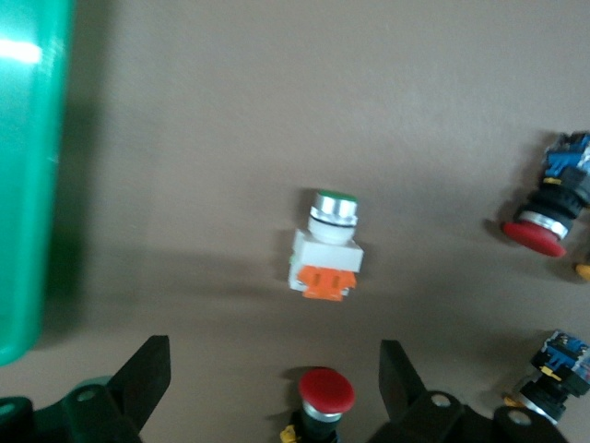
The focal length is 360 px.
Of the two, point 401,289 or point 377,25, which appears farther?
point 401,289

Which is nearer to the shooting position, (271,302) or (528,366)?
(271,302)

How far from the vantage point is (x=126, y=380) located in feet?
0.381

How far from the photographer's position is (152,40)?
0.628 ft

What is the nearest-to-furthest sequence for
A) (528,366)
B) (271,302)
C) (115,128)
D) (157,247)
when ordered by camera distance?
(115,128) < (157,247) < (271,302) < (528,366)

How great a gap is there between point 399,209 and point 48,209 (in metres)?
0.204

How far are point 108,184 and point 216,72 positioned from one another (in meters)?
0.089

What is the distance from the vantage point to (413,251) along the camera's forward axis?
247 millimetres

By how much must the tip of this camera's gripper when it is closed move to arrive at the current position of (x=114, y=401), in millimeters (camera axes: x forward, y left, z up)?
(-55, 46, 8)

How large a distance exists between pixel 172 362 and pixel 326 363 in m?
0.108

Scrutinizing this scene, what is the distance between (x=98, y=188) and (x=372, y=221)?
0.170 metres

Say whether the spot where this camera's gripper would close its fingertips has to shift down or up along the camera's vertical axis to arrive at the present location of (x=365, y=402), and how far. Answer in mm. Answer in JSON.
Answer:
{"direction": "down", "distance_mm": 75}

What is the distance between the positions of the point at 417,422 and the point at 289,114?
17.0 cm

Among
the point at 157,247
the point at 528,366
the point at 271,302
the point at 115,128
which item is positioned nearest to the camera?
the point at 115,128

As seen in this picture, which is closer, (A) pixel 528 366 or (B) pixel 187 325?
(B) pixel 187 325

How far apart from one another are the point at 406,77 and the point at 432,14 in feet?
0.125

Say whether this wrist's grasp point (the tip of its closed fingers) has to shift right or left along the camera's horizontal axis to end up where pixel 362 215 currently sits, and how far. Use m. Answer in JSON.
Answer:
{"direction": "right", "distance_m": 0.053}

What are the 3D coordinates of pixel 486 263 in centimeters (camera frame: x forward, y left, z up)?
(25.7, -13.6, -2.8)

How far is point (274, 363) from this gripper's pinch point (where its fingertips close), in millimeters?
97

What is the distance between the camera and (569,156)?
227mm

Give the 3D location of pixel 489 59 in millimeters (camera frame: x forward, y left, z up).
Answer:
(220, -119, 103)

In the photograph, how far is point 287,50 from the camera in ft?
0.665

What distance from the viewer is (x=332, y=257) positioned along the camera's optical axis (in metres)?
0.207

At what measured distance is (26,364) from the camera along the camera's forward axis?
0.743 feet

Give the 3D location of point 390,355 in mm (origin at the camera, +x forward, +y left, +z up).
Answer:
(135, -35, -49)

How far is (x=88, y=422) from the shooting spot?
0.305 ft

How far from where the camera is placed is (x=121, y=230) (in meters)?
0.214
